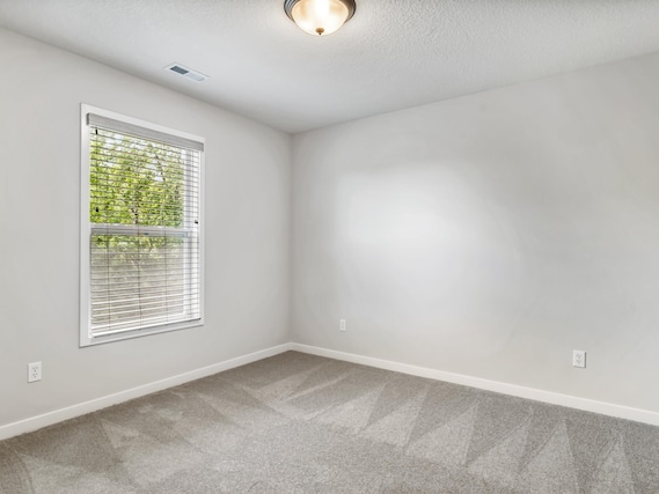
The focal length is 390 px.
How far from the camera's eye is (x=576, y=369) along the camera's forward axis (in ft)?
9.38

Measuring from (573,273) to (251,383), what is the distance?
2687 millimetres

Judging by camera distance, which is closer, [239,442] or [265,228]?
[239,442]

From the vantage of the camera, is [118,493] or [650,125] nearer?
[118,493]

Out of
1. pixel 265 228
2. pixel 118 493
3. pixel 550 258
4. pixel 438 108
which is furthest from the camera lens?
pixel 265 228

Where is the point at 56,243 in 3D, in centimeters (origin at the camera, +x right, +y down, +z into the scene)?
(-181, -2, 256)

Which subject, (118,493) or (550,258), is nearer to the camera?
(118,493)

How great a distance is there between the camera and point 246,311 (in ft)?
12.9

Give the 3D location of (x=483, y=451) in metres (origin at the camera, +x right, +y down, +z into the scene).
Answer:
(0.89, 1.18, 2.24)

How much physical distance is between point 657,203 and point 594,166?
448 mm

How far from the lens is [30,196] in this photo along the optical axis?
2.45 m

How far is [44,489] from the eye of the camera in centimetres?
185

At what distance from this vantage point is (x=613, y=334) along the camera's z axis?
273 centimetres

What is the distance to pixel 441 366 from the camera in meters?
3.46

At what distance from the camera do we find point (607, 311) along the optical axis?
2.75 m

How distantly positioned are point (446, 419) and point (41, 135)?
3.26m

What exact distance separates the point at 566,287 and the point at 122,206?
3382 mm

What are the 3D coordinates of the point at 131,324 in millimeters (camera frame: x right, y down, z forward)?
(-1535, 602, 3007)

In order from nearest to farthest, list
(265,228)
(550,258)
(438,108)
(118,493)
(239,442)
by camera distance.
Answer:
(118,493), (239,442), (550,258), (438,108), (265,228)

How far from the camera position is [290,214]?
4.50m

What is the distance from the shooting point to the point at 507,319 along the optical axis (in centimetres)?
314

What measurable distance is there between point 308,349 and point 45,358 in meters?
2.46

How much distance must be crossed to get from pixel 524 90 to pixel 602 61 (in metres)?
0.51
